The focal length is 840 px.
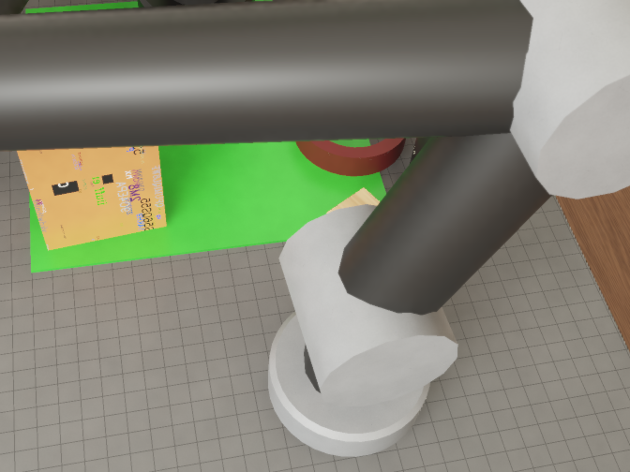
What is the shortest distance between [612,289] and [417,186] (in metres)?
1.22

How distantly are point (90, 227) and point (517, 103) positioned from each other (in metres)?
0.39

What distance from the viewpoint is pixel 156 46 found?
0.37m

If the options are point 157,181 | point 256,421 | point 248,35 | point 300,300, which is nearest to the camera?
point 248,35

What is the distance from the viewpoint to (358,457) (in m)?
0.58

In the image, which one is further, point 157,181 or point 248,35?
point 157,181

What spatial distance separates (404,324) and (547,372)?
0.689ft

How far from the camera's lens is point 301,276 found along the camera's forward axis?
50.2 cm

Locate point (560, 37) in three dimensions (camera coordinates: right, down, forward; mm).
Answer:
(99, -80, 342)

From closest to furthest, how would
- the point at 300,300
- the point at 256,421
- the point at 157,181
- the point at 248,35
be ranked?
the point at 248,35, the point at 300,300, the point at 256,421, the point at 157,181

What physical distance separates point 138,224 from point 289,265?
0.614 feet

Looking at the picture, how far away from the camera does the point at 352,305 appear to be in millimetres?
473

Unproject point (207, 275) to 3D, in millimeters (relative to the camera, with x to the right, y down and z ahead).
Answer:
(-83, 31, 650)

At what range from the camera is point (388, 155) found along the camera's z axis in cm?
71.0

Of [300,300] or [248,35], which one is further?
[300,300]

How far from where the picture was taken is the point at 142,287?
63.9 cm

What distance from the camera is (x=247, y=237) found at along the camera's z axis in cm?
67.1

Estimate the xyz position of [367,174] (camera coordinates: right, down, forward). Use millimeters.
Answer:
(45, -52, 718)

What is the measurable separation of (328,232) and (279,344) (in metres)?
0.12

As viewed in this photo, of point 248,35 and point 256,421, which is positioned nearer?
point 248,35

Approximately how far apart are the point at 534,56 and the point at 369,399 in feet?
0.82

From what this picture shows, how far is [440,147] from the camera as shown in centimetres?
41.3

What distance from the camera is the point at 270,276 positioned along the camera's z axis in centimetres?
65.4
